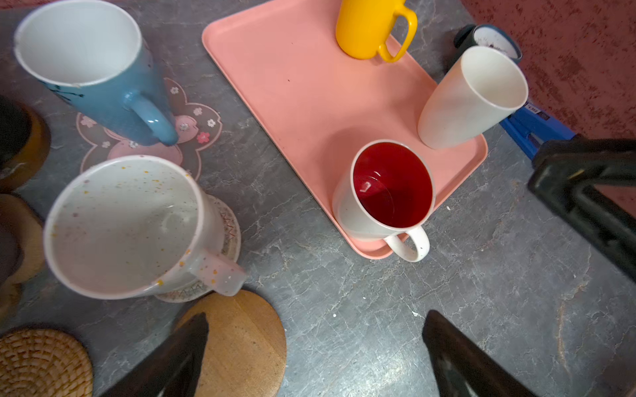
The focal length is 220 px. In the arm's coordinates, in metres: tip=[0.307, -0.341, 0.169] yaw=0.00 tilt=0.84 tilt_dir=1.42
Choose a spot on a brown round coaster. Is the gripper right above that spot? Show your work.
Brown round coaster: at (246, 348)
Spot straight below the gripper: (290, 302)
Error right in the picture ~ -0.040 m
Error up in the picture ~ -0.035 m
Picture right, in the arm's axes = (cos(yaw), sin(yaw)) = (cos(0.00), sin(0.00)) = (1.000, 0.000)
Picture up, in the arm's axes = (-sin(yaw), cos(yaw)) = (0.000, 1.000)
Move = error right * picture right + error up * picture up = -0.040 * (1.000, 0.000) + (-0.035) * (0.000, 1.000) = (-0.040, -0.035) m
Target = tip + move = (0.307, -0.341) + (-0.040, -0.035) = (0.267, -0.376) m
Length of the move = sqrt((-0.040)**2 + (-0.035)**2) = 0.053 m
Lined up (within 0.02 m)? 0.053 >= 0.02, so no
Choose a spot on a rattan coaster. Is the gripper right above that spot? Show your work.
Rattan coaster: at (56, 354)
Spot straight below the gripper: (290, 302)
Error right in the picture ~ -0.198 m
Error up in the picture ~ -0.035 m
Picture right, in the arm's axes = (cos(yaw), sin(yaw)) = (cos(0.00), sin(0.00)) = (1.000, 0.000)
Picture up, in the arm's axes = (-sin(yaw), cos(yaw)) = (0.000, 1.000)
Move = error right * picture right + error up * picture up = -0.198 * (1.000, 0.000) + (-0.035) * (0.000, 1.000) = (-0.198, -0.035) m
Target = tip + move = (0.307, -0.341) + (-0.198, -0.035) = (0.109, -0.376) m
Length of the move = sqrt((-0.198)**2 + (-0.035)**2) = 0.201 m
Lined up (within 0.02 m)? 0.201 >= 0.02, so no
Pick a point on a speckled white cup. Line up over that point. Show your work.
Speckled white cup: at (127, 212)
Spot straight below the gripper: (290, 302)
Error right in the picture ~ -0.148 m
Error up in the picture ~ 0.073 m
Picture right, in the arm's axes = (cos(yaw), sin(yaw)) = (cos(0.00), sin(0.00)) = (1.000, 0.000)
Picture up, in the arm's axes = (-sin(yaw), cos(yaw)) = (0.000, 1.000)
Move = error right * picture right + error up * picture up = -0.148 * (1.000, 0.000) + 0.073 * (0.000, 1.000) = (-0.148, 0.073) m
Target = tip + move = (0.307, -0.341) + (-0.148, 0.073) = (0.159, -0.268) m
Length of the move = sqrt((-0.148)**2 + 0.073**2) = 0.165 m
Lined up already (within 0.02 m)? 0.165 >= 0.02, so no
